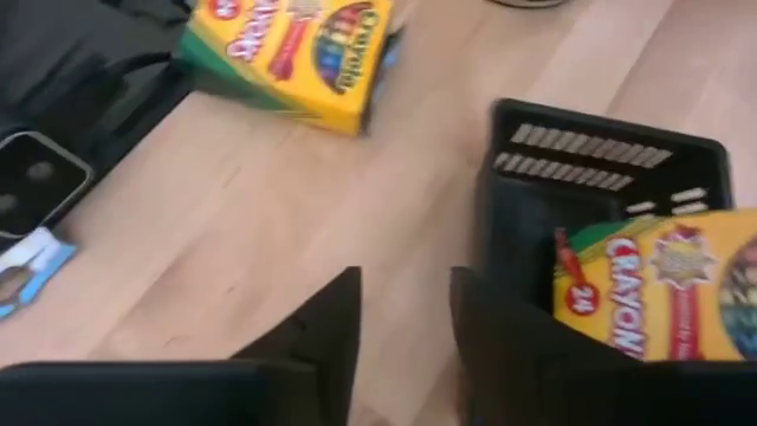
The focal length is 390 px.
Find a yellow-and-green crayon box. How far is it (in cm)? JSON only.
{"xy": [282, 53], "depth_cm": 19.3}
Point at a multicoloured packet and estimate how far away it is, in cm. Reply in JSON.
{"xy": [655, 276], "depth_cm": 15.7}
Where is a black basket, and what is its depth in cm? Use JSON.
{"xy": [580, 170], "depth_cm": 20.2}
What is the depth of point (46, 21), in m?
0.207
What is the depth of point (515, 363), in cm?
7.1
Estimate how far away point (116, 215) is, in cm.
19.0
